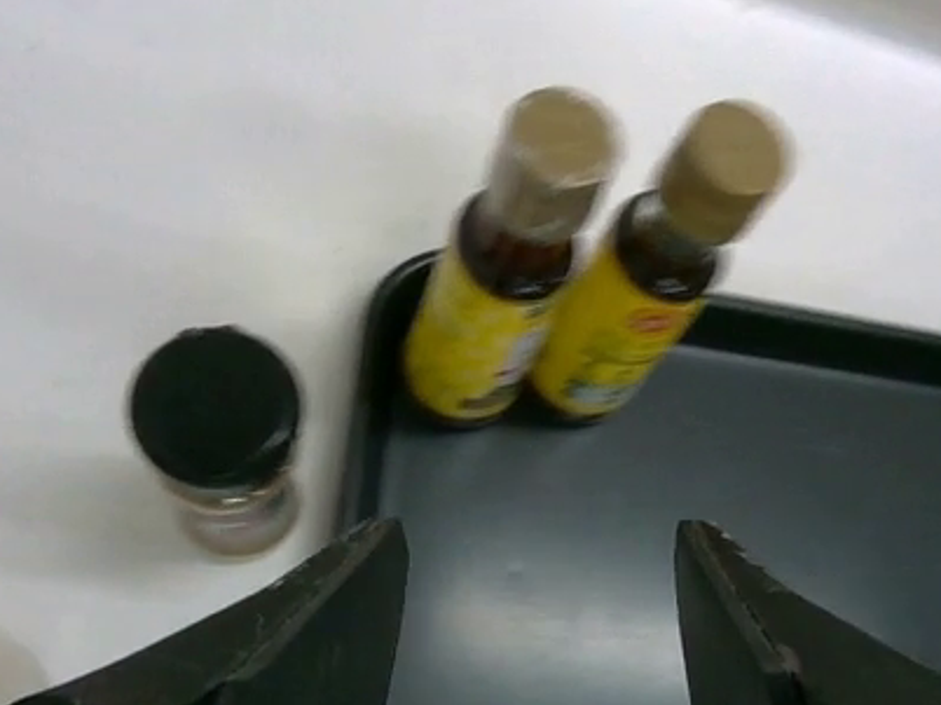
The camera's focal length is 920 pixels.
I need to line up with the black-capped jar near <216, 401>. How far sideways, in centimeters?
For the black-capped jar near <216, 401>: 7.9 centimeters to the left.
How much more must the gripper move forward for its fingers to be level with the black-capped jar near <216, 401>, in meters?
0.064 meters from the fingertips.
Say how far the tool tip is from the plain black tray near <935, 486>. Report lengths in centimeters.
29.8 centimeters in a straight line.
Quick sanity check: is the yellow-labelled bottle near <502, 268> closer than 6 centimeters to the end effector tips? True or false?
false
